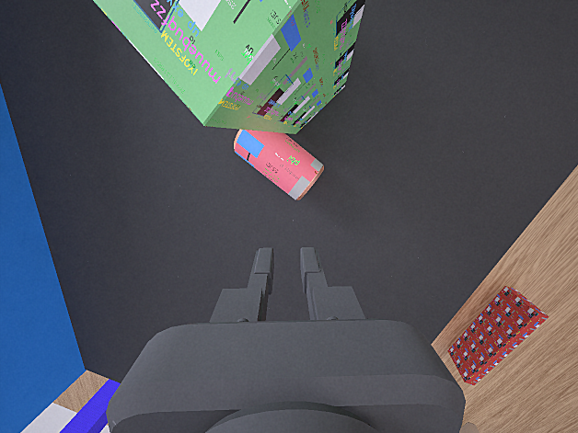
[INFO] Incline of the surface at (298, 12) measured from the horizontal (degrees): 89
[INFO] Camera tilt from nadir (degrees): 24
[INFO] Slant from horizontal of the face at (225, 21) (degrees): 0
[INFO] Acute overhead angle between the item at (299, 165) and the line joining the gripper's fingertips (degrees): 37
